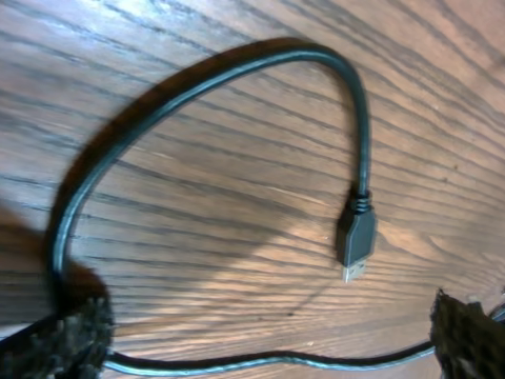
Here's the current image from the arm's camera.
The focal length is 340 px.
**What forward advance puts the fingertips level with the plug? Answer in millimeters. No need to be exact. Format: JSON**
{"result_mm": 50}

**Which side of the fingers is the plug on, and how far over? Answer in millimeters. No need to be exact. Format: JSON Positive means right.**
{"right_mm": 34}

